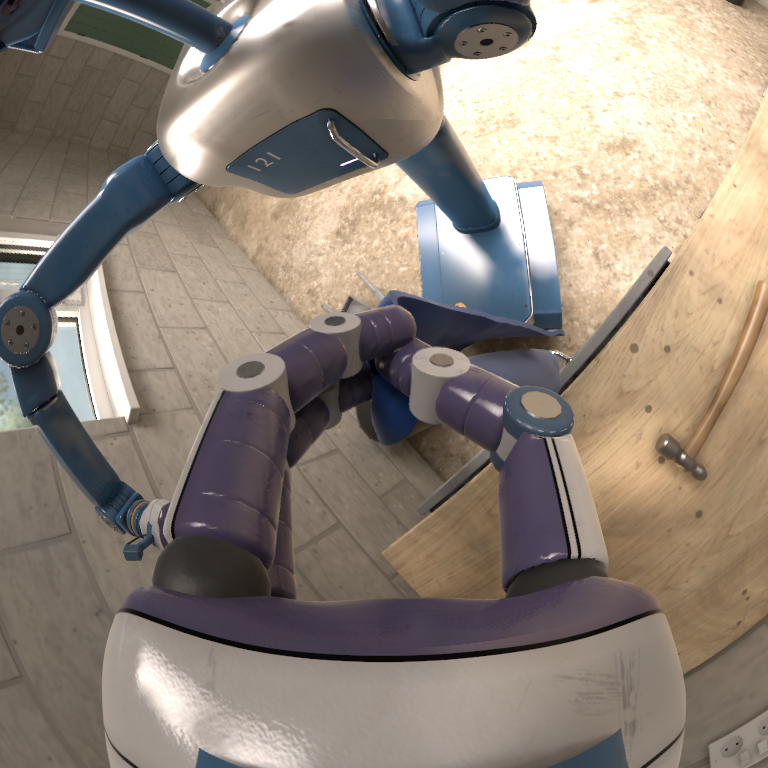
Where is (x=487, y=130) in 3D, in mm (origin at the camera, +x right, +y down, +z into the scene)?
(497, -1217, 1244)

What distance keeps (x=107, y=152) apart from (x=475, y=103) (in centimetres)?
335.3

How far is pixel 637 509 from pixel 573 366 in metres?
0.243

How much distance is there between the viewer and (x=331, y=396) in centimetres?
11.3

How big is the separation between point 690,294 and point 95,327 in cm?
152.5

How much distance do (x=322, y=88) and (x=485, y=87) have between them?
1.727 meters

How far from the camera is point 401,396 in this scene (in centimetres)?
12.0

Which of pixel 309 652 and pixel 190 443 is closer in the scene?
pixel 309 652

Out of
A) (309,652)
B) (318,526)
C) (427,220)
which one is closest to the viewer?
(309,652)

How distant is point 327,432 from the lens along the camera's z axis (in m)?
1.229

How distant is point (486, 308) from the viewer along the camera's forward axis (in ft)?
3.570

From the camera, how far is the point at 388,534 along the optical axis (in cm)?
100.7

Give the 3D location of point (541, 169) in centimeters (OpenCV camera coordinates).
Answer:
(69.0, -93.9, 115.5)

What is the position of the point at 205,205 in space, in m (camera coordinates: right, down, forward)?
(-1.561, -1.561, 2.373)

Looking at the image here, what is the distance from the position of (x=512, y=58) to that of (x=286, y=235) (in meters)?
1.716

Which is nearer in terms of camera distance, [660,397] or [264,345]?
[660,397]

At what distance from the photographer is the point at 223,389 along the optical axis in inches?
2.80

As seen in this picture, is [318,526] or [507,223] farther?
[507,223]

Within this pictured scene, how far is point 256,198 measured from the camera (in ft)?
6.634

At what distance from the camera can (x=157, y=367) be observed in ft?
2.906

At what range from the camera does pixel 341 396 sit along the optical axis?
117mm

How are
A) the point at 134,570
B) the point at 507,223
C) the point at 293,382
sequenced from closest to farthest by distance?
1. the point at 293,382
2. the point at 134,570
3. the point at 507,223

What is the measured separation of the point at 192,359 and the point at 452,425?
115.3 cm
